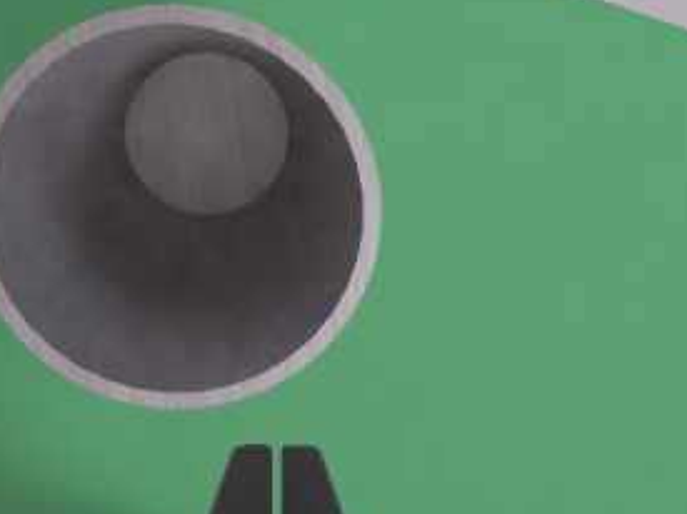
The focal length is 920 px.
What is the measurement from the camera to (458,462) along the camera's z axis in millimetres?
278

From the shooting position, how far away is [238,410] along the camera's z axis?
26.7cm

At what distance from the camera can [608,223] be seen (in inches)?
10.26

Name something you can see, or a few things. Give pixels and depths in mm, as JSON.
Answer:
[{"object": "cup", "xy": [173, 205], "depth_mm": 245}]

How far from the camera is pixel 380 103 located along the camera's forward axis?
246 millimetres

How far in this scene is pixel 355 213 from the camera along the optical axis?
6.36 inches

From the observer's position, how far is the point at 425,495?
0.280m

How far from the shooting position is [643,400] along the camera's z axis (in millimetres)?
276
